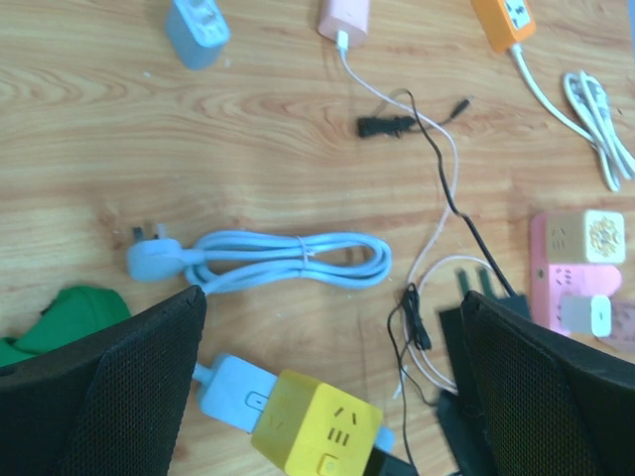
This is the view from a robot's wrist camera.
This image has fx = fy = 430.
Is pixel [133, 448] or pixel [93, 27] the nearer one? Pixel [133, 448]
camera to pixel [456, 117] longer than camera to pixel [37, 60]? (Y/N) Y
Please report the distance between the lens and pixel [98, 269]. 29.8 cm
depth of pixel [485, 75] 49.7 cm
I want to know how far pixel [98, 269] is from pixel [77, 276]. 1.3 cm
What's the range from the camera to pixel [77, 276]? 29.2 cm
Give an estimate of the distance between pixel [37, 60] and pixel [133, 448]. 29.2 cm
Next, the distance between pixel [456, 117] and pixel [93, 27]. 35.3 cm
